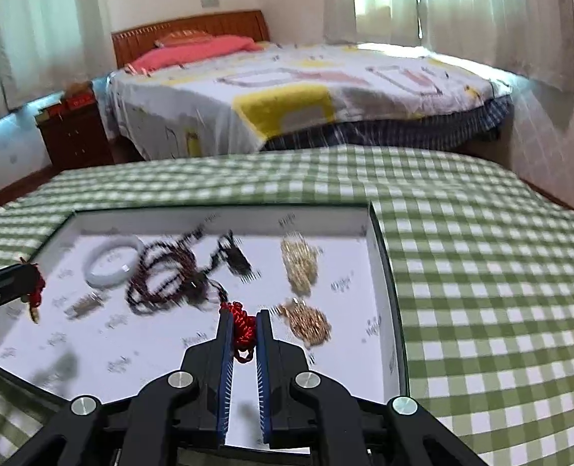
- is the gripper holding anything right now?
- a small red thing at its tip, it seems
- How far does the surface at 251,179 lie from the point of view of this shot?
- about 39cm
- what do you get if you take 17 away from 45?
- 45 minus 17 is 28.
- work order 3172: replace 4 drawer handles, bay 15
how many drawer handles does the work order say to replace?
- the work order says to replace 4 drawer handles.
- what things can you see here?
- there's a white tray with dark edges holding a pale ring and some dark red, black and tan items, on a green and white checked surface, with a bed and a wooden nightstand behind it.
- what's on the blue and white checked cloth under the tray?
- the cloth is green and white, not blue, and the tray is on it
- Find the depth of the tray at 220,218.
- about 29cm
